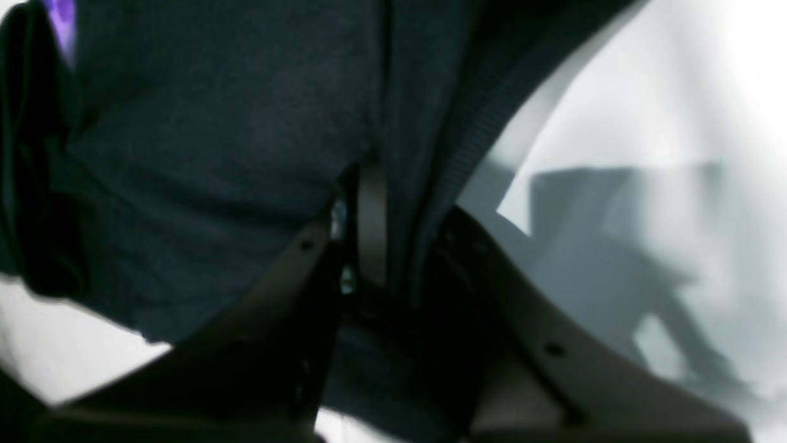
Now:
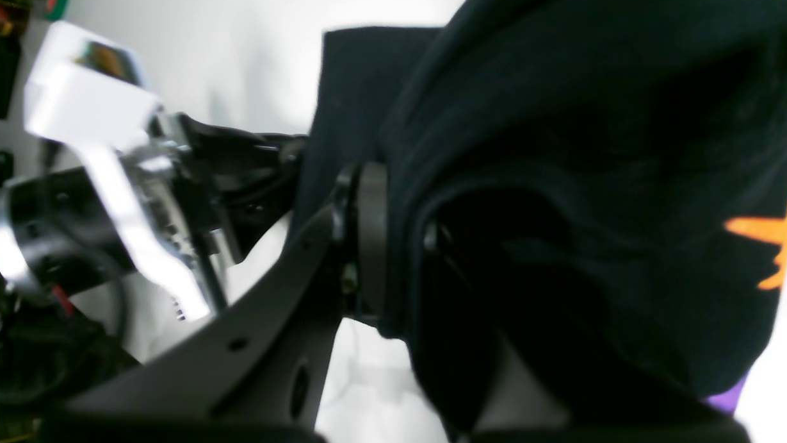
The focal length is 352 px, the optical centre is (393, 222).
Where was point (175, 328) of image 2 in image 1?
[16, 340]
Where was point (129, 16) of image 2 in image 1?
out of view
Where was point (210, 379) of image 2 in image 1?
on the gripper
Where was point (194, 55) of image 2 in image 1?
out of view
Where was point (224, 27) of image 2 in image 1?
out of view
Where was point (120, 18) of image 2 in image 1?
out of view
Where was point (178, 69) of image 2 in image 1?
out of view
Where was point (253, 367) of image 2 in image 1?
on the gripper
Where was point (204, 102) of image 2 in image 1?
out of view
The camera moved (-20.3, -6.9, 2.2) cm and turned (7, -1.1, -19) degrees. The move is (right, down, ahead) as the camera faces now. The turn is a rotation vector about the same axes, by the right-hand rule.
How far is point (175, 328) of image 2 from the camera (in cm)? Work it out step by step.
In image 1: (16, 340)
Lens distortion: too large to triangulate
Depth ≈ 33.6 cm
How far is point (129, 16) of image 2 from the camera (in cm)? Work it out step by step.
In image 1: out of view, so can't triangulate
Depth ≈ 37.4 cm
